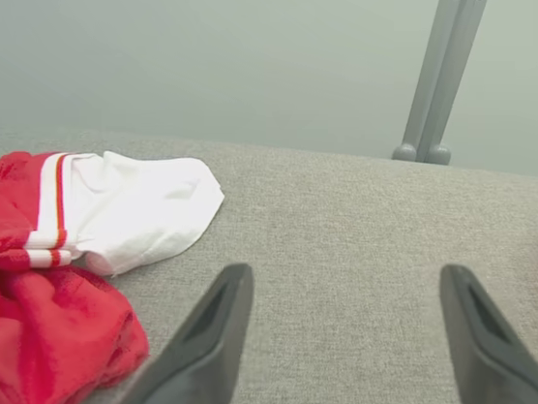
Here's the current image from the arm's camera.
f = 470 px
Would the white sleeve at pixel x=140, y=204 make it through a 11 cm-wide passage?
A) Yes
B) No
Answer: A) Yes
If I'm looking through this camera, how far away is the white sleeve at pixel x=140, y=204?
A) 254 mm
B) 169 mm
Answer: A) 254 mm
